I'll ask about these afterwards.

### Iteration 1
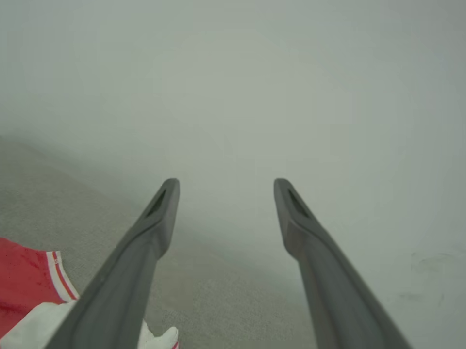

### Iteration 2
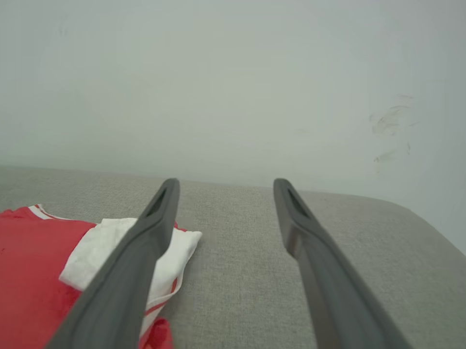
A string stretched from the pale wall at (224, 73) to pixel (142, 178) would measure 285 millimeters.
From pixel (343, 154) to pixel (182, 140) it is 397 millimeters.
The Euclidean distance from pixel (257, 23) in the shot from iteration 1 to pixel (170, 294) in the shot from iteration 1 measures 468 millimeters.
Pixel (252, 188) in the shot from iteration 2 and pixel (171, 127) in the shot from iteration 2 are 264 millimeters apart.
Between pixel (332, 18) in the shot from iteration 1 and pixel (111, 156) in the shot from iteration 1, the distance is 550 millimeters.
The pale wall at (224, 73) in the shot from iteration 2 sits 511 millimeters from the camera.
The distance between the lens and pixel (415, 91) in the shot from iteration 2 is 515 millimeters.
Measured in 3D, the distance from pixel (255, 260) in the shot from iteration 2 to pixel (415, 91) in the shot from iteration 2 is 528 millimeters.
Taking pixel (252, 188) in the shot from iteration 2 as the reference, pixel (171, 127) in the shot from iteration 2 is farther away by 129 millimeters.
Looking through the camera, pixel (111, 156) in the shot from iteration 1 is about 573 millimeters away.
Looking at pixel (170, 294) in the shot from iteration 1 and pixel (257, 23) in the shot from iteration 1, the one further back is pixel (257, 23) in the shot from iteration 1.
